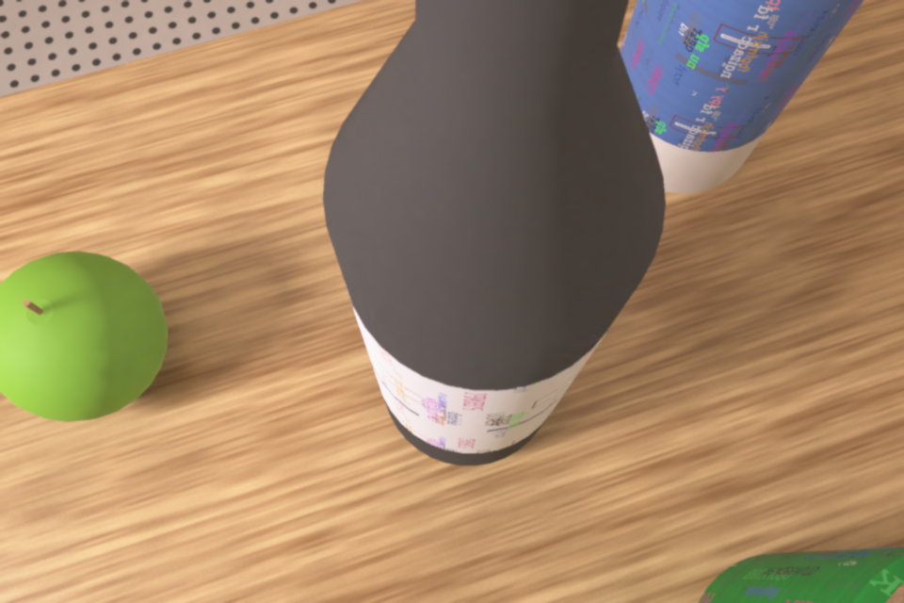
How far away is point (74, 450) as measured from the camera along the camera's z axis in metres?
0.338

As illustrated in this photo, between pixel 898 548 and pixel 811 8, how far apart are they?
0.169m

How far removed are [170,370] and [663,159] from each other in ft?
0.791

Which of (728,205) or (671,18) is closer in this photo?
(671,18)

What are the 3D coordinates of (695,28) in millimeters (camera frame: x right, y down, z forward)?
(87, -98, 281)

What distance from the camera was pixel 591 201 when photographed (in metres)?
0.138

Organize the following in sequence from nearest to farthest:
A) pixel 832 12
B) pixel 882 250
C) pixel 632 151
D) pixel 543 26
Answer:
1. pixel 543 26
2. pixel 632 151
3. pixel 832 12
4. pixel 882 250

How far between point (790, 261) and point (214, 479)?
28.0cm

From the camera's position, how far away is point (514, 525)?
0.331 metres

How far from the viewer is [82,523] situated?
0.329m

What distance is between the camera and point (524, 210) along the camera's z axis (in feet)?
0.438

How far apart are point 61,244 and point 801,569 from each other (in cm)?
33.7

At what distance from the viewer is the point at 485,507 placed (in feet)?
1.092

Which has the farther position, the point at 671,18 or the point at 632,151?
the point at 671,18

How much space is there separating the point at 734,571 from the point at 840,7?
0.685ft

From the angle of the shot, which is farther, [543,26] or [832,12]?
[832,12]

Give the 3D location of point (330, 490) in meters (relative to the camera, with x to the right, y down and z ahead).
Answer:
(-0.052, 0.080, 0.334)

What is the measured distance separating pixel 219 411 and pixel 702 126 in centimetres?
23.9

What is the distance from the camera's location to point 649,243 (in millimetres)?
164

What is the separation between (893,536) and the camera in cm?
33.1

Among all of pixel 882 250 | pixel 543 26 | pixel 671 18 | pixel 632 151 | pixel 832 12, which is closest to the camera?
pixel 543 26

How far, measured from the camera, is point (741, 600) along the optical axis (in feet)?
0.900

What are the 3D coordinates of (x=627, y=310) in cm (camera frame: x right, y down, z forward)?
(8.1, 0.4, 36.2)
